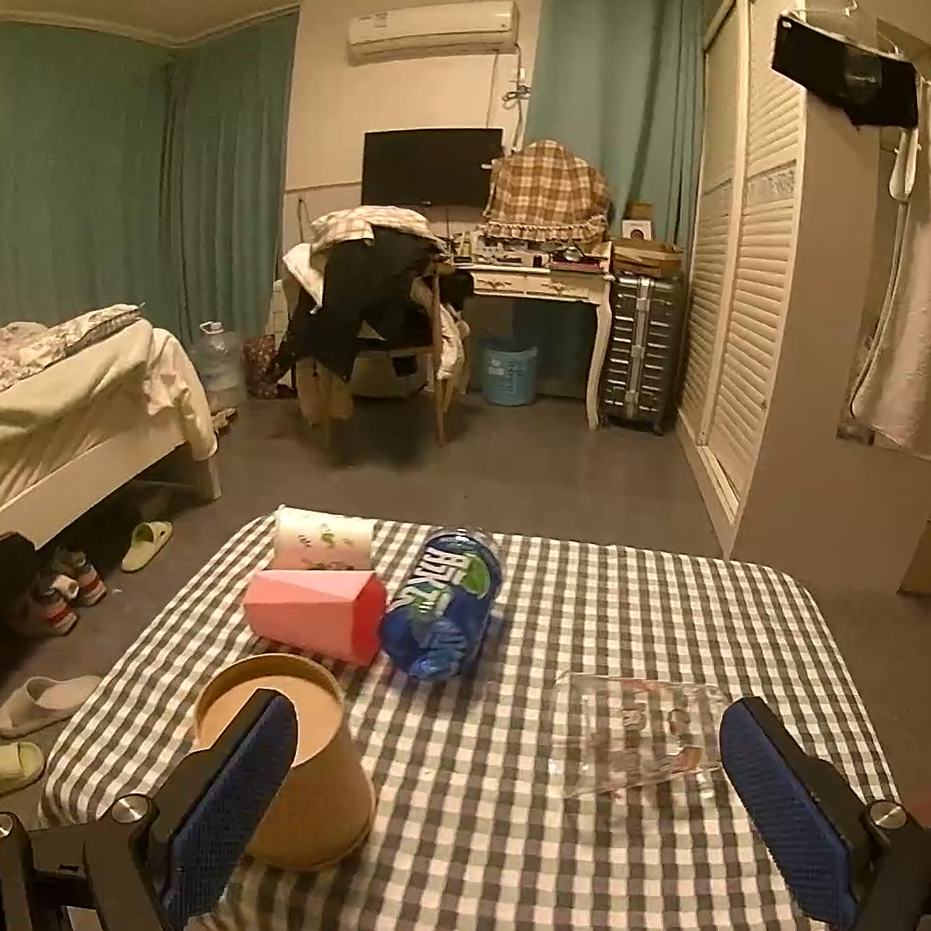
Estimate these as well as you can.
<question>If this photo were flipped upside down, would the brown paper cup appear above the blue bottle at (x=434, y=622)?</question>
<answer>yes</answer>
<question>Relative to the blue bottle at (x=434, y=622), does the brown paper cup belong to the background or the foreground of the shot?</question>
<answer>the foreground</answer>
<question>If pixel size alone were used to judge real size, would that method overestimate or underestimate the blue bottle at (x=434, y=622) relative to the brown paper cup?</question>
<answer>underestimate</answer>
